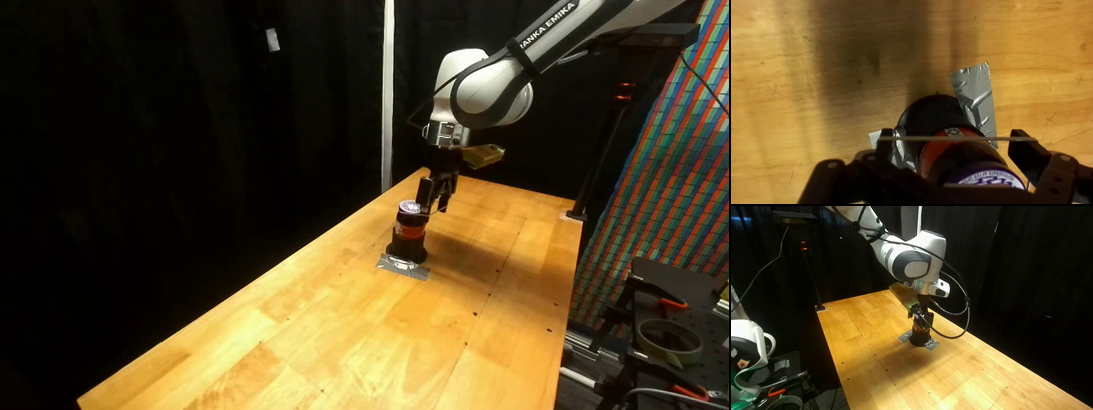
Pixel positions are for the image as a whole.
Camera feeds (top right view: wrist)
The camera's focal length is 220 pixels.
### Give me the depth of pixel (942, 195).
3.1 inches

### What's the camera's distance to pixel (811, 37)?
8.9 inches

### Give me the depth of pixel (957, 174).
6.6 inches

